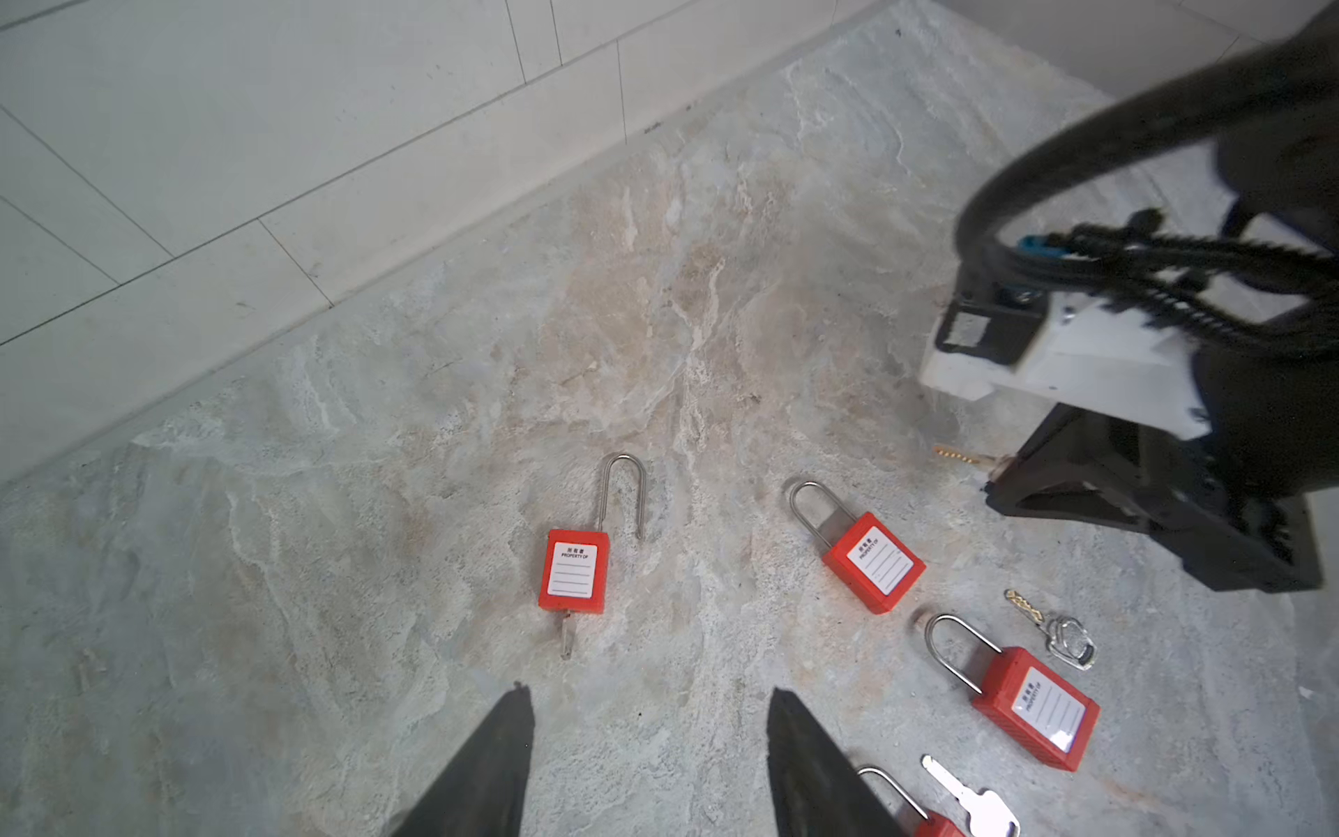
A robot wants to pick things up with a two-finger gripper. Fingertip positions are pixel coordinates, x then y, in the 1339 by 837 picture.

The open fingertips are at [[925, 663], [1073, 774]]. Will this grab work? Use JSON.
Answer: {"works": true}

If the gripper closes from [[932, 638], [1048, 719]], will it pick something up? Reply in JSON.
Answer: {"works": false, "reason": "too_narrow"}

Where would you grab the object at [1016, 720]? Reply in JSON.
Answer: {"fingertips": [[969, 727], [1013, 635]]}

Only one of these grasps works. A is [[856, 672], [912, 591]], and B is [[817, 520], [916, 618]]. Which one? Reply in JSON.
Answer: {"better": "B", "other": "finger_hits_object"}

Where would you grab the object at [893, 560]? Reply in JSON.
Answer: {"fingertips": [[838, 598], [896, 531]]}

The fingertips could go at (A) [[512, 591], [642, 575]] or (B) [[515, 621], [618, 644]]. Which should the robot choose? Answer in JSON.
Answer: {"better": "A", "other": "slips"}

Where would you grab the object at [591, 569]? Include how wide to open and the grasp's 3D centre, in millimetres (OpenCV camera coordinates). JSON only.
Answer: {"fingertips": [[534, 570], [626, 578]], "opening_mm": 60, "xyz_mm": [-43, 79, 306]}

